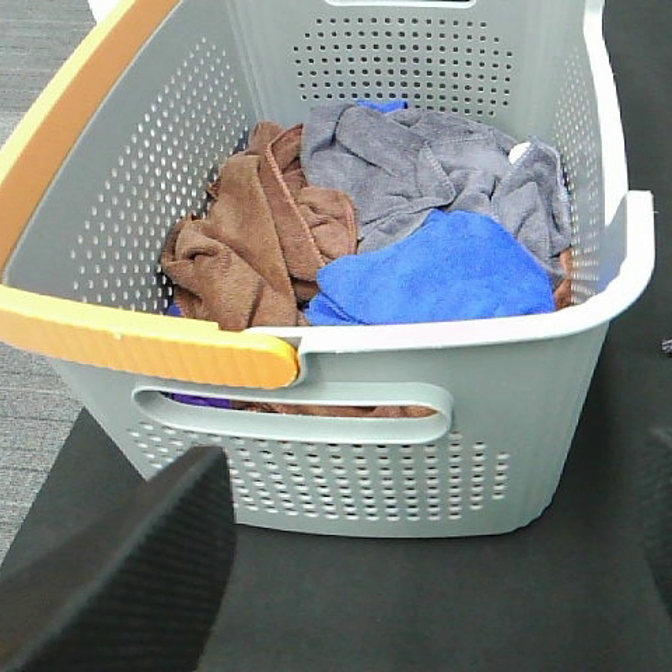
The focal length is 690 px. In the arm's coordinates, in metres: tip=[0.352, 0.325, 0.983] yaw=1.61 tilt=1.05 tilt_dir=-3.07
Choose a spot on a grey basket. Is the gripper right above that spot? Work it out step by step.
Grey basket: at (445, 406)
Going straight down, the gripper lands: below the image
Error right in the image ~ 0.005 m
Error up in the image ~ 0.080 m
Image right, in the arm's axes = (cos(yaw), sin(yaw)) = (cos(1.61), sin(1.61)) = (-0.039, 0.999)
Image up, in the arm's axes = (-sin(yaw), cos(yaw)) = (-0.999, -0.039)
Move = error right * image right + error up * image up = 0.005 * (-0.039, 0.999) + 0.080 * (-0.999, -0.039) = (-0.080, 0.002) m
Goal = tip + move = (0.352, 0.325) + (-0.080, 0.002) = (0.272, 0.327) m
Length of the move = sqrt((-0.080)**2 + 0.002**2) = 0.080 m
Lined up (within 0.02 m)? 0.080 >= 0.02, so no
